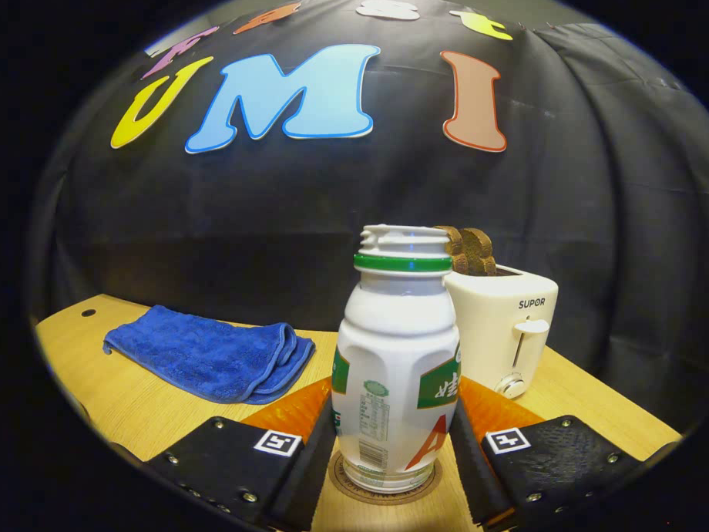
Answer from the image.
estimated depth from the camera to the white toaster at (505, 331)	16.9 centimeters.
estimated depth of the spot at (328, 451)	8.2 centimeters.
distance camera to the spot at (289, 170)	39.3 centimeters.
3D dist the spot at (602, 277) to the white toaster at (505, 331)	55.8 centimeters.
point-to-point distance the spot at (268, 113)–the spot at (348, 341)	47.9 centimeters.
